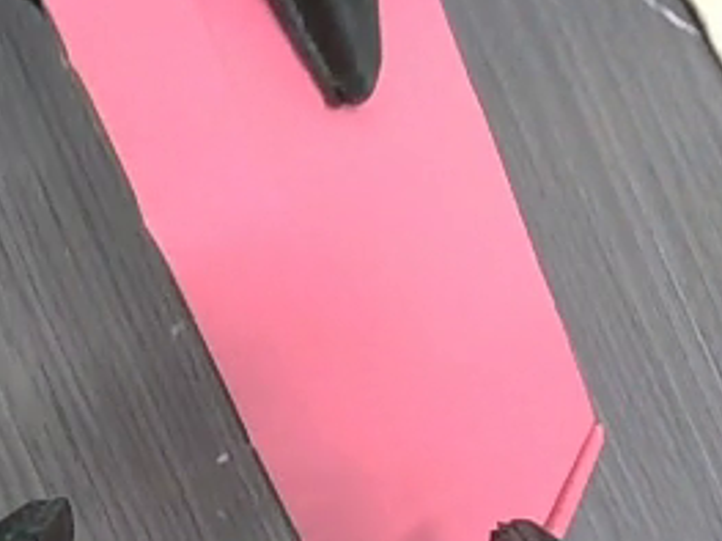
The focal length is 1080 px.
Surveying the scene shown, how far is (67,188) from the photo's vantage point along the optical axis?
26.8 centimetres

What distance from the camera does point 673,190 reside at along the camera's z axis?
0.348 m

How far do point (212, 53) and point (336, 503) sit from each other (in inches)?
2.60

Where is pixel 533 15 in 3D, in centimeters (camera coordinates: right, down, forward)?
(5.2, -7.7, 34.4)

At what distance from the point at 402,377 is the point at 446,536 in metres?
0.027

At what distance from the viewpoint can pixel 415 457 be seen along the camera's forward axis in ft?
0.558

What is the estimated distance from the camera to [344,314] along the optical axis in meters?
0.164

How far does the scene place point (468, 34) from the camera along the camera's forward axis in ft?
1.086

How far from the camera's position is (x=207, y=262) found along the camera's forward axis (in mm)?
146

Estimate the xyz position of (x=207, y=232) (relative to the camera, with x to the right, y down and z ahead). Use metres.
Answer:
(-0.021, -0.005, 0.147)

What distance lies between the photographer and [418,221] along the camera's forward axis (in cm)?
18.0

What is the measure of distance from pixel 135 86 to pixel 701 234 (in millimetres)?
248

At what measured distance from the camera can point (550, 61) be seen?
34.2cm

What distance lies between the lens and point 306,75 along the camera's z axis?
16.4 cm

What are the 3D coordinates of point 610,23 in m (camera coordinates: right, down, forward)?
(0.078, -0.077, 0.356)
